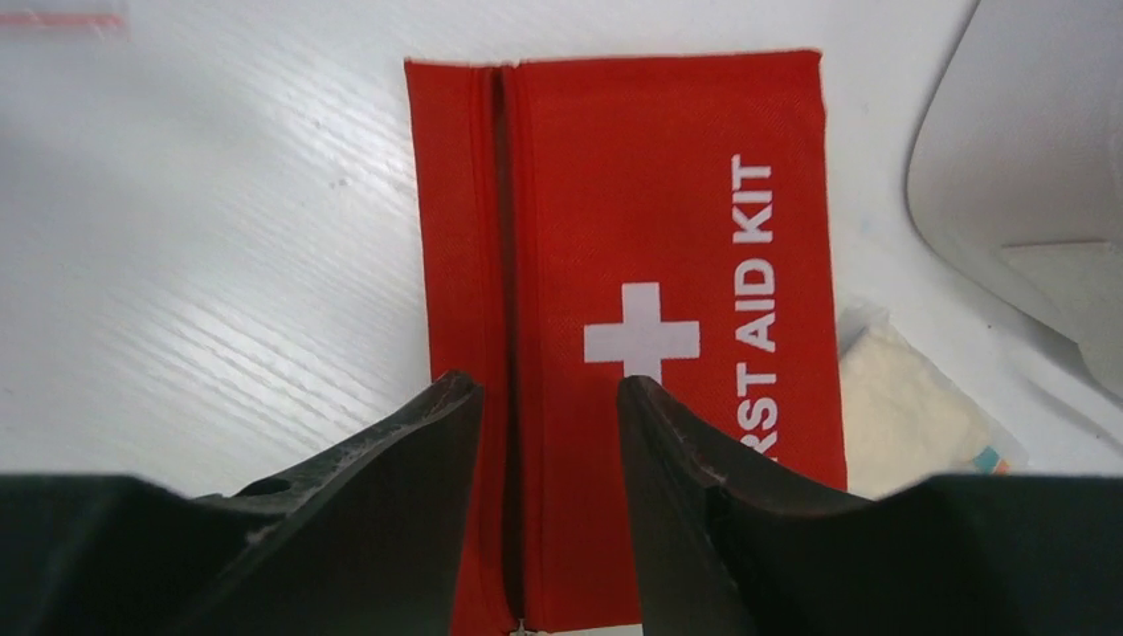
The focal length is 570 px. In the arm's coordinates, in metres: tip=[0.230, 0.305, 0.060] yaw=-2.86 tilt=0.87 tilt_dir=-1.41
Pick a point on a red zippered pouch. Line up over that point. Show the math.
Red zippered pouch: at (621, 175)
Where the gripper would land: (537, 375)
Error right in the image ≈ 0.025 m
Error up in the image ≈ 0.060 m
Image right, in the arm's axes = (cos(yaw), sin(yaw)) = (cos(-2.86), sin(-2.86)) = (-0.961, -0.278)
Image up, in the arm's axes = (-sin(yaw), cos(yaw)) = (0.278, -0.961)
Move = error right × image right + error up × image up = 0.025 × (-0.961, -0.278) + 0.060 × (0.278, -0.961) = (-0.007, -0.065) m
New position = tip + move = (0.230, 0.305) + (-0.007, -0.065) = (0.223, 0.240) m
Length of the move = √((-0.007)² + (-0.065)²) = 0.065 m
Lined up to begin with (within 0.02 m)? 0.065 ≥ 0.02, so no
